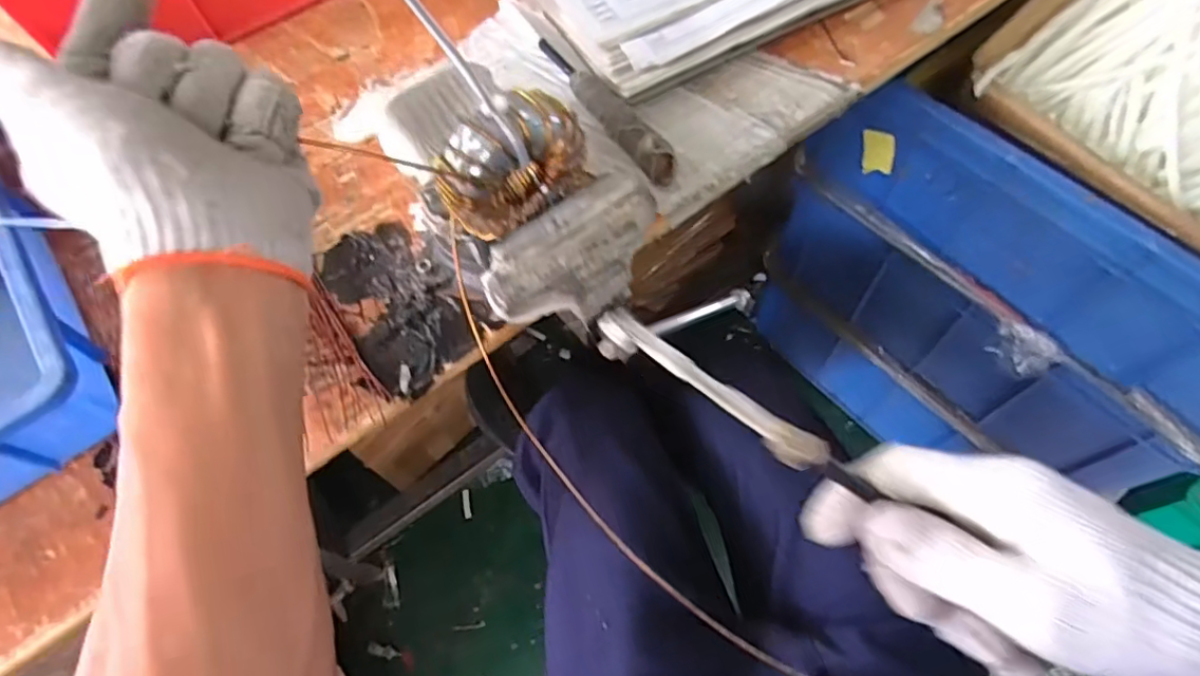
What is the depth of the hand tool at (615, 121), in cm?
54.0
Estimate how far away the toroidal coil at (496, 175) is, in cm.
32.9
